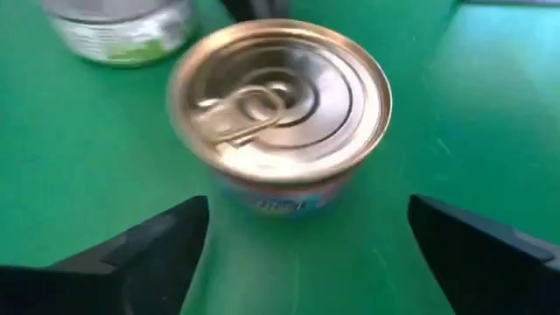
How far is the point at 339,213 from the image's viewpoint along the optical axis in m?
0.13

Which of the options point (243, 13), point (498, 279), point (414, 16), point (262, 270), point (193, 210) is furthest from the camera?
point (414, 16)

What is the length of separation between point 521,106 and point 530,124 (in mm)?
15

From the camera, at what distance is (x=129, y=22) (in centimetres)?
15.5

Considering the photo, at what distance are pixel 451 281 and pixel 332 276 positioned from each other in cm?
4.6

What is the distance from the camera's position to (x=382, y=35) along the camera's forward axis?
210 mm

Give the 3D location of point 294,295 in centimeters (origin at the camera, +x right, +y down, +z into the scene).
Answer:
(0.4, 5.4, 11.3)

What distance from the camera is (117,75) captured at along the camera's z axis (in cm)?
17.3

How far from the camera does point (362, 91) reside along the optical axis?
0.383ft

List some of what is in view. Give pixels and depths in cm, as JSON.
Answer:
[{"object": "gold-lidded tin", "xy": [280, 110], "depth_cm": 10.9}]

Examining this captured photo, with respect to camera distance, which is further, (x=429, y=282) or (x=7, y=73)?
(x=7, y=73)

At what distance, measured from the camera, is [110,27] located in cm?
15.4

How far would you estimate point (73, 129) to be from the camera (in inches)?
5.91

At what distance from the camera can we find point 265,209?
0.12 meters

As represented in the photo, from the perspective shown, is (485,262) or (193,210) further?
(193,210)

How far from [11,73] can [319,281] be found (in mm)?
212

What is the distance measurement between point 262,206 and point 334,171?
33mm

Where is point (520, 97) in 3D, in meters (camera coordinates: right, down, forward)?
(0.151, -0.039, 0.182)
